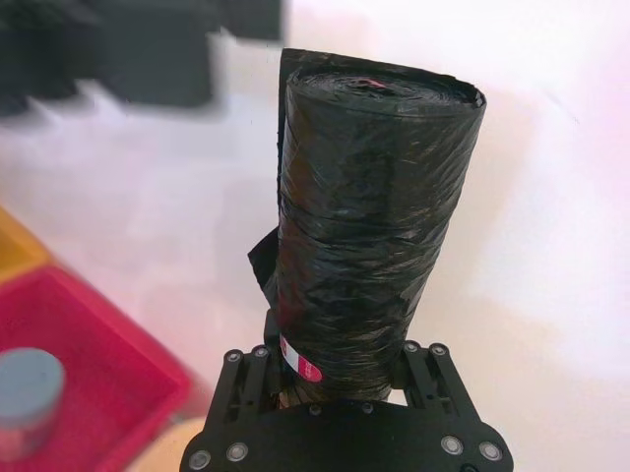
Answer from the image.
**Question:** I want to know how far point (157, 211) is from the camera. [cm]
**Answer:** 28.9

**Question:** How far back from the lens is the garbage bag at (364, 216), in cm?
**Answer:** 9.0

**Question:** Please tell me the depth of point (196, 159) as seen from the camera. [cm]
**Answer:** 25.8

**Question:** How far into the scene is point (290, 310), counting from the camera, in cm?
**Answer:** 12.0

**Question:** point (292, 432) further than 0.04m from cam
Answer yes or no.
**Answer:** yes

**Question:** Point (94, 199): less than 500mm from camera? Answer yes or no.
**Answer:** yes

